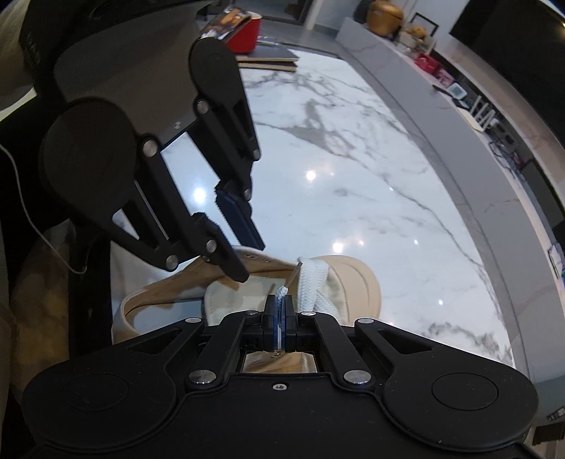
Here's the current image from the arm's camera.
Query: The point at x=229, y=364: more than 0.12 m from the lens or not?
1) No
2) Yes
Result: 1) No
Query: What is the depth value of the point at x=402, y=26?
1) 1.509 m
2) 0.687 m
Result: 1) 1.509 m
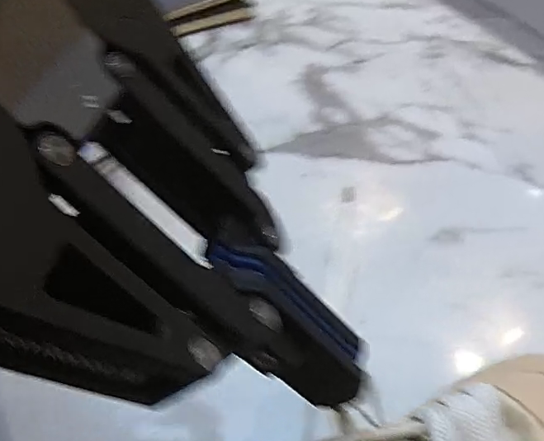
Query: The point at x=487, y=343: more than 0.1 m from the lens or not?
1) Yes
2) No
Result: 1) Yes
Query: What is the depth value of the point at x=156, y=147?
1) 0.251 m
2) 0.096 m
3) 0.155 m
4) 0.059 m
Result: 3) 0.155 m
